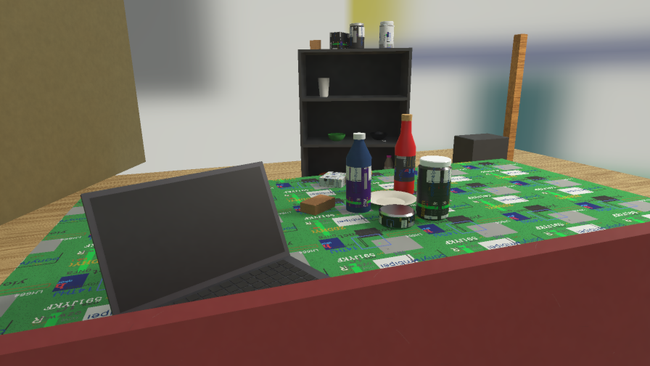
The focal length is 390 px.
Q: whats closer to the camera the box located at x=333, y=179 or the bottle located at x=358, y=176
Answer in JSON.
A: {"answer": "bottle"}
Q: Give me the range from the camera to the plate located at x=392, y=197. (in centimeters) No need to be exact. Answer in JSON.
A: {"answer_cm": 111}
Q: What's the distance from my viewpoint to the point at x=79, y=209? (in centimeters) No need to be exact. Answer in JSON.
A: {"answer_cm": 105}
